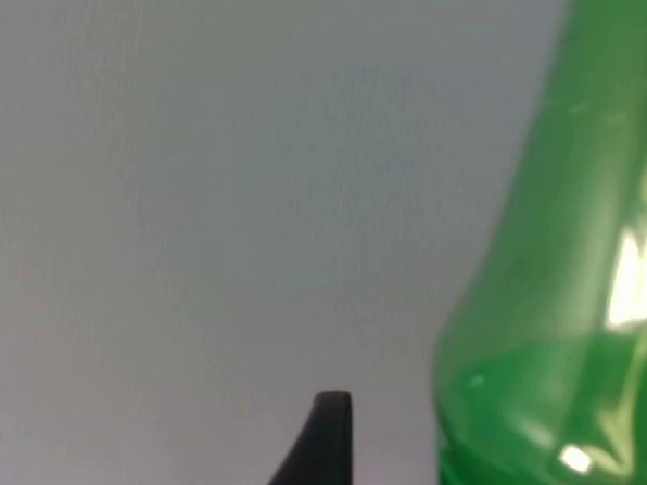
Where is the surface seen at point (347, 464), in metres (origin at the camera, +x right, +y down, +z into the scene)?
(0.003, 0.031, 0.092)

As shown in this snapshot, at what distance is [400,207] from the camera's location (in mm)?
221

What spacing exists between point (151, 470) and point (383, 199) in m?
0.126

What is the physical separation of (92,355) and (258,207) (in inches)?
2.89

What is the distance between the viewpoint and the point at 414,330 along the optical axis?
0.242 m

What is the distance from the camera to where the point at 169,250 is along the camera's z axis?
0.212 m

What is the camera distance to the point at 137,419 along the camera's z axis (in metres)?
0.230

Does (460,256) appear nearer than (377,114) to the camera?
No

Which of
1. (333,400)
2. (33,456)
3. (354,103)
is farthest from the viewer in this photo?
(33,456)

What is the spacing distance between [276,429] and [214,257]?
0.072 metres

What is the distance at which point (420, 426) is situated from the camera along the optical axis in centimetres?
26.0

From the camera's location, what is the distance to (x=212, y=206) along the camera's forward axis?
0.209 m

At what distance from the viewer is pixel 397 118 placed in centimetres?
21.0

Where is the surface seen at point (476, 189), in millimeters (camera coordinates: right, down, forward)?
(52, -18, 227)

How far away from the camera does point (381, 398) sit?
0.250 metres

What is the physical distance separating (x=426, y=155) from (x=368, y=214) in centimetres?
2.7

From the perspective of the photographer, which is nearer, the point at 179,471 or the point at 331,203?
the point at 331,203
